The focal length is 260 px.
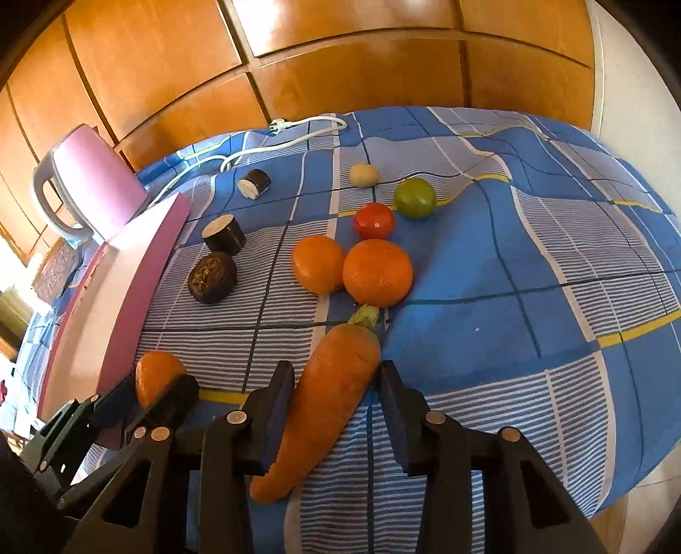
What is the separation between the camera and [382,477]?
93 millimetres

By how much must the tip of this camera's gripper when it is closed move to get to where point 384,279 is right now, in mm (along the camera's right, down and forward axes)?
(24, -45, 3)

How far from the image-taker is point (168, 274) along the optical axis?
0.738 feet

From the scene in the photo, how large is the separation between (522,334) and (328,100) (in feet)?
1.57

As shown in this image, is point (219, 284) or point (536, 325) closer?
point (536, 325)

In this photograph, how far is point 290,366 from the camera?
0.11 metres

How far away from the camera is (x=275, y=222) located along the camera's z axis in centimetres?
23.2

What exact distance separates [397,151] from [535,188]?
6.43 inches

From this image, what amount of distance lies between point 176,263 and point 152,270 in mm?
30

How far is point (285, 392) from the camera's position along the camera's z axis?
101 millimetres

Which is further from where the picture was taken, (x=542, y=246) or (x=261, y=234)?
(x=261, y=234)

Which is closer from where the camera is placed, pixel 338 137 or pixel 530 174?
pixel 530 174

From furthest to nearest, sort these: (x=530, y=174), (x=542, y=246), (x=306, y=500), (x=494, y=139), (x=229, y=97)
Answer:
1. (x=229, y=97)
2. (x=494, y=139)
3. (x=530, y=174)
4. (x=542, y=246)
5. (x=306, y=500)

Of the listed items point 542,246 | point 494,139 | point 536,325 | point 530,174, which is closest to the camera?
point 536,325

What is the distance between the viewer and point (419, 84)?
0.34 metres

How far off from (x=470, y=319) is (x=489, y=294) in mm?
22

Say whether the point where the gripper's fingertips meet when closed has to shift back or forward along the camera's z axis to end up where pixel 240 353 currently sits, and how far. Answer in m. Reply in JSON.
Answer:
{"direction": "forward", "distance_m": 0.022}

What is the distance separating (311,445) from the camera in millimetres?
100

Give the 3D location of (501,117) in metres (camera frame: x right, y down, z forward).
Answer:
(0.280, -0.301, 0.295)

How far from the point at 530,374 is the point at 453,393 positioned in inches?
1.73

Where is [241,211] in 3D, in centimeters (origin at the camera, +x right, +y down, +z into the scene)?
(-10.1, -9.3, 26.2)

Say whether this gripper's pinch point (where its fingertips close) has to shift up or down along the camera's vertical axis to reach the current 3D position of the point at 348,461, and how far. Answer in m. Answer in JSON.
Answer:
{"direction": "down", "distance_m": 0.037}

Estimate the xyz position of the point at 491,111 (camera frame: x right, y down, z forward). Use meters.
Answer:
(0.288, -0.341, 0.324)

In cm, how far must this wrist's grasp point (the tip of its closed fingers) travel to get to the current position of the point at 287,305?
5.7

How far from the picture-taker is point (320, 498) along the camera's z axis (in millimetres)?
92

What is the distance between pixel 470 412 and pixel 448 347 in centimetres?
3.6

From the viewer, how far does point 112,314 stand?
0.21m
